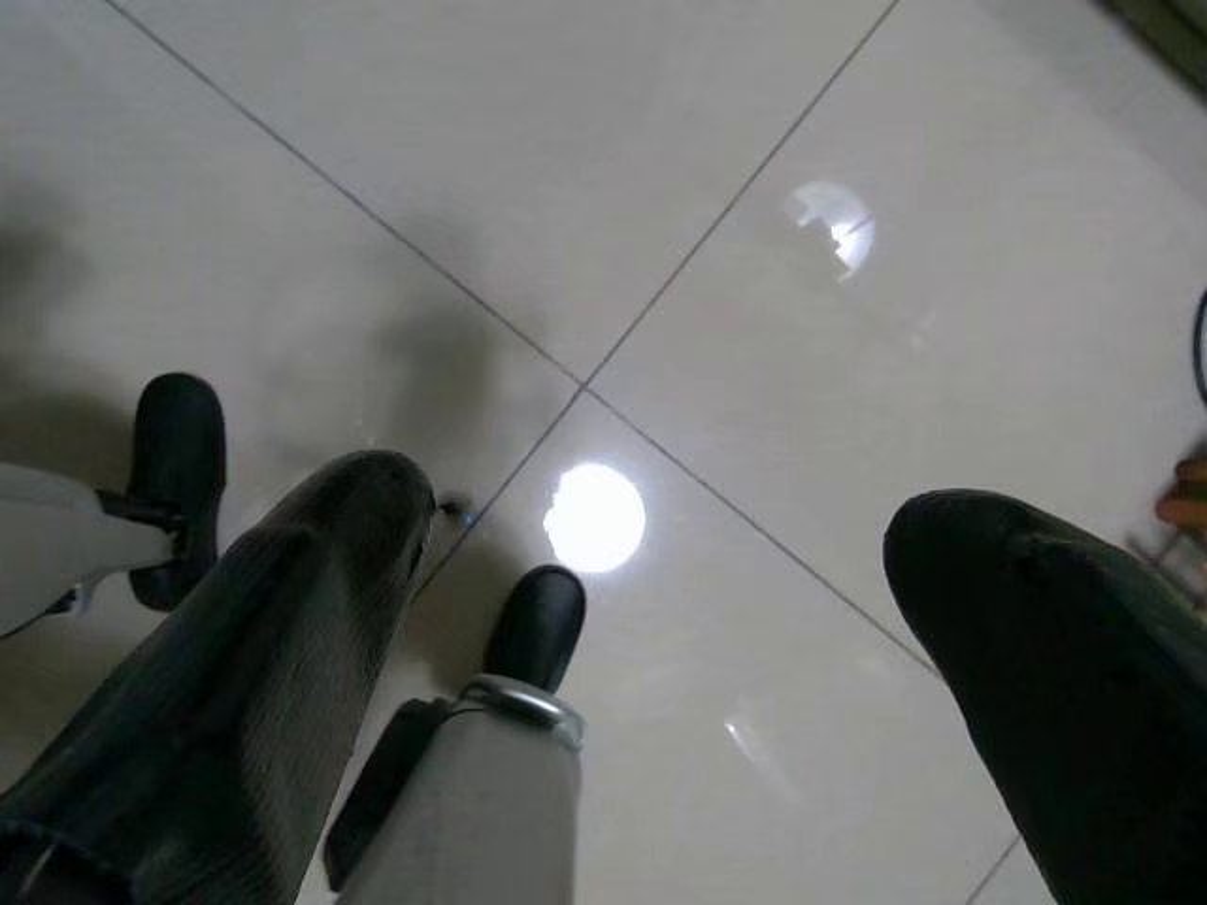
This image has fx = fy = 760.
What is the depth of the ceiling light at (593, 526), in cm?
66.8
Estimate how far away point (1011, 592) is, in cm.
7.5
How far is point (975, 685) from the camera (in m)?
0.084
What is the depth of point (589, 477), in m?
0.662
